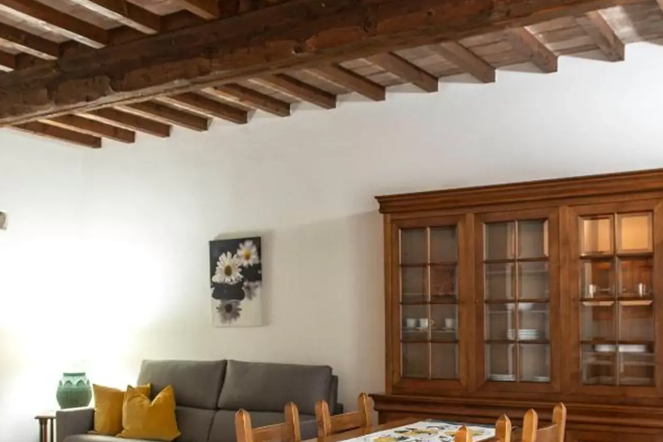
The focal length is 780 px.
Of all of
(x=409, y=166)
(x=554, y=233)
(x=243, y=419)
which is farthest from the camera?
(x=409, y=166)

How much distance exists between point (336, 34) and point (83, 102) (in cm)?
186

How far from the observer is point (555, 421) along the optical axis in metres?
2.87

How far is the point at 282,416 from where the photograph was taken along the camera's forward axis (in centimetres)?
537

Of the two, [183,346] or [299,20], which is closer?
[299,20]

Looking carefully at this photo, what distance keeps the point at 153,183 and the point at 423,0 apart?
372cm

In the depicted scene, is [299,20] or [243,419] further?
[299,20]

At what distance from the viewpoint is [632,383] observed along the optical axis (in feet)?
13.2

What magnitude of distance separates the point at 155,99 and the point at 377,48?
210 cm

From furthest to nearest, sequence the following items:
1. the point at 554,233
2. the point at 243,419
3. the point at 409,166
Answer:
the point at 409,166
the point at 554,233
the point at 243,419

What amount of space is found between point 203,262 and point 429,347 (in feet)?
7.89

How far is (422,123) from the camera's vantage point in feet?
17.7

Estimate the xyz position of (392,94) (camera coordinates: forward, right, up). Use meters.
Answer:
(5.54, 0.43, 0.86)

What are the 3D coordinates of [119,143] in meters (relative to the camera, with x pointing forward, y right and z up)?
(7.05, -1.85, 0.66)

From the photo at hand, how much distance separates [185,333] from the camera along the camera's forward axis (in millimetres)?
6499

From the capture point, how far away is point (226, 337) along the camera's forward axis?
625 cm

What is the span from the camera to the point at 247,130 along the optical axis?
627 cm

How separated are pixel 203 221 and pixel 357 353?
1.82 meters

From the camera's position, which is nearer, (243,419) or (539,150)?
(243,419)

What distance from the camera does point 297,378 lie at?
5.44 m

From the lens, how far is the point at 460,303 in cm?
461

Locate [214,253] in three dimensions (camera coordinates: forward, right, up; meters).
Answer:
(6.32, -0.94, -0.27)

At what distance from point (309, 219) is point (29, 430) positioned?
3134 mm
